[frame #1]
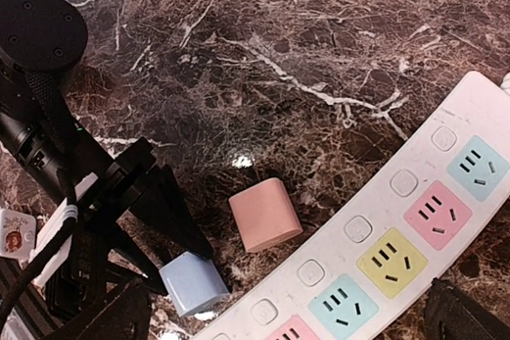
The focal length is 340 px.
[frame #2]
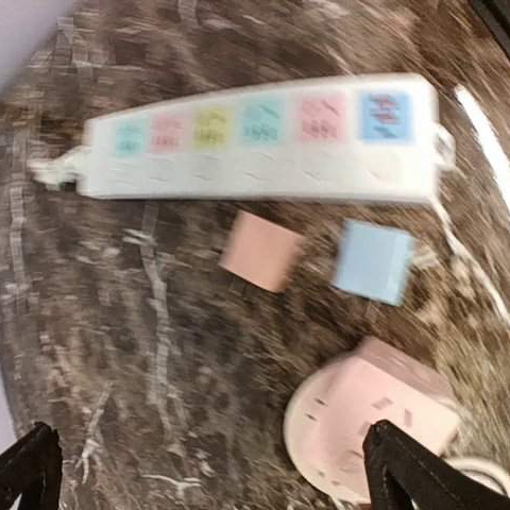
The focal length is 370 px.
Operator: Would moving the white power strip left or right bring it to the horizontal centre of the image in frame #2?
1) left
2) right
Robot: 1
